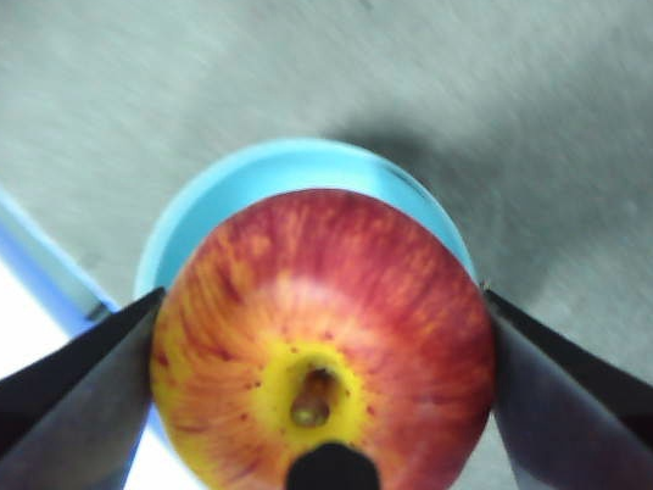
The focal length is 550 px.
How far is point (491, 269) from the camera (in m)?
0.239
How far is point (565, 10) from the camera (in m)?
0.233
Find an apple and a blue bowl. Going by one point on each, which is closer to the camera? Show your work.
Apple: at (319, 322), depth ≈ 9.6 cm
Blue bowl: at (273, 167), depth ≈ 21.2 cm
Depths: 9.6 < 21.2
Closer to the camera: apple
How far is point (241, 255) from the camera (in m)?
0.101
